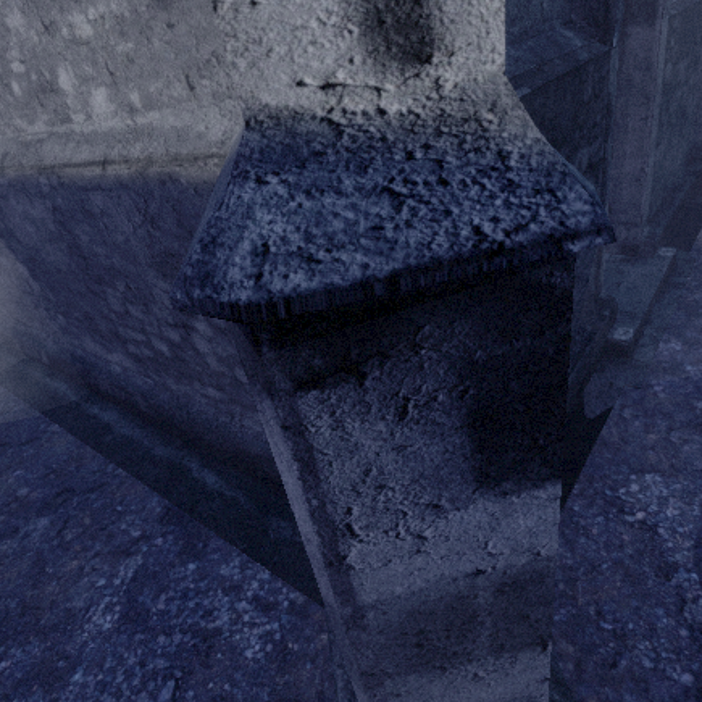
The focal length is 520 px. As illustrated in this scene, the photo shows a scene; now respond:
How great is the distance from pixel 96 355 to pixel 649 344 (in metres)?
5.06

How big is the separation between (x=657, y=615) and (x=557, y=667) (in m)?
0.86

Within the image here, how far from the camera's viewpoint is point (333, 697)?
2.65 meters

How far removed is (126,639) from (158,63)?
3160mm

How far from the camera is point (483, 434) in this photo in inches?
46.5

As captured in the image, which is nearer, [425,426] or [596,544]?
[425,426]

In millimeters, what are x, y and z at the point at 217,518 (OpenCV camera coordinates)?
(-949, 1173, 3688)

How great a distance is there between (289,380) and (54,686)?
306 cm

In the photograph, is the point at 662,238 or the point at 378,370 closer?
the point at 378,370

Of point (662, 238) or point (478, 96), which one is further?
point (662, 238)

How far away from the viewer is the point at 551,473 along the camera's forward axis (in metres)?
1.29

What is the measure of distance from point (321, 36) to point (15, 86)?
11.6ft

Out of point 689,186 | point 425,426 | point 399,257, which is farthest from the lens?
point 689,186

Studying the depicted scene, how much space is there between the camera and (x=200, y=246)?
2.93 ft

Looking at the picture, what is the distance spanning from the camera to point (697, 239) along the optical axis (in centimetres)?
590

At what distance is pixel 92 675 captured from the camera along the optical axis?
2954 millimetres

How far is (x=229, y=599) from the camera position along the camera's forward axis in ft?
10.5

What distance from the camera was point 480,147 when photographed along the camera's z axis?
0.88 meters

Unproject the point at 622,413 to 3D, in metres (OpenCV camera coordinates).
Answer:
(2.00, 0.45, 3.89)

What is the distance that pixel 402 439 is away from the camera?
115 centimetres

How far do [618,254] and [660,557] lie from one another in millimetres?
3540

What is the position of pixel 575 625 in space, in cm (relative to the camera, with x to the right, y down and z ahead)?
(115, 139, 274)

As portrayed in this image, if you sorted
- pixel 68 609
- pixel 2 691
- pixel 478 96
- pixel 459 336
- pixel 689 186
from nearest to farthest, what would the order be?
1. pixel 478 96
2. pixel 459 336
3. pixel 2 691
4. pixel 68 609
5. pixel 689 186
